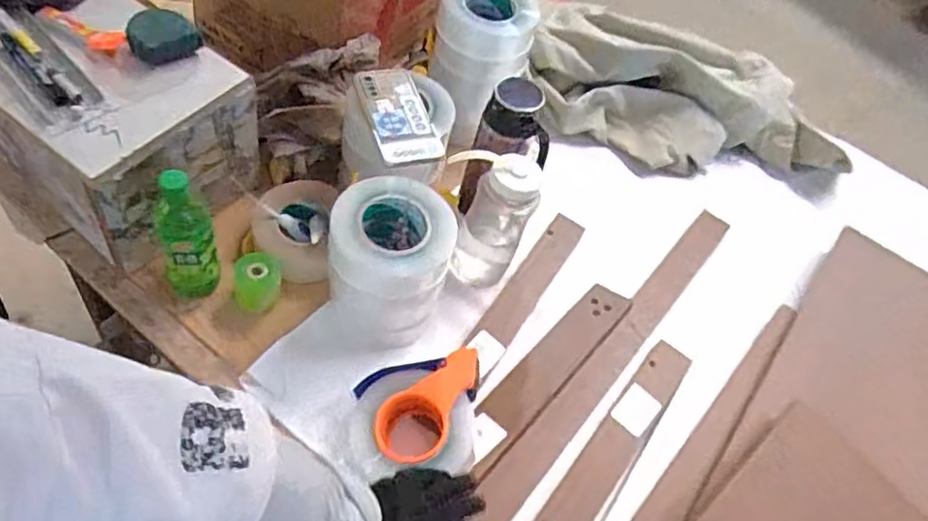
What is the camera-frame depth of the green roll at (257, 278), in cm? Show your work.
Opposite edges: (257, 251), (257, 313)
Physical span across the line of sight ≈ 8.1 cm
Span in the image = 313 - 251 = 62 px
Focal length ≈ 640 px
Depth = focal length * physical span / span in the image = 640 * 8.1 / 62 = 83.6 cm
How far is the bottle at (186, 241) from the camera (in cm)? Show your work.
Opposite edges: (173, 168), (195, 299)
Physical span across the line of sight ≈ 16.0 cm
Span in the image = sqrt((195 - 173)^2 + (299 - 168)^2) = 133 px
Depth = focal length * physical span / span in the image = 640 * 16.0 / 133 = 77.0 cm
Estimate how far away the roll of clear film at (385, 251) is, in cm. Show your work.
Opposite edges: (391, 175), (391, 348)
Physical span across the line of sight ≈ 21.3 cm
Span in the image = 348 - 175 = 173 px
Depth = focal length * physical span / span in the image = 640 * 21.3 / 173 = 78.8 cm
